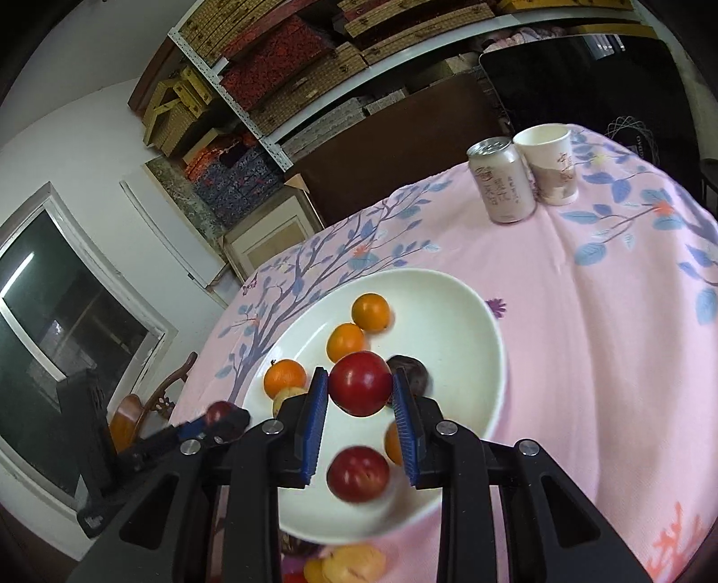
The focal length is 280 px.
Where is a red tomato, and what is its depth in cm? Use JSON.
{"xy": [360, 381], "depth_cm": 11.7}
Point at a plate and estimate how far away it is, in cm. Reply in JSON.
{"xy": [442, 324], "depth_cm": 23.0}
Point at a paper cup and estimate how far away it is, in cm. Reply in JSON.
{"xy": [544, 146], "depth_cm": 20.1}
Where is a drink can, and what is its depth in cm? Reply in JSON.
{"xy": [497, 167], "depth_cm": 23.5}
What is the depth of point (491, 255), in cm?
26.6
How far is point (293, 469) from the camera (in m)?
0.064
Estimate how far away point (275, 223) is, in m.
1.224
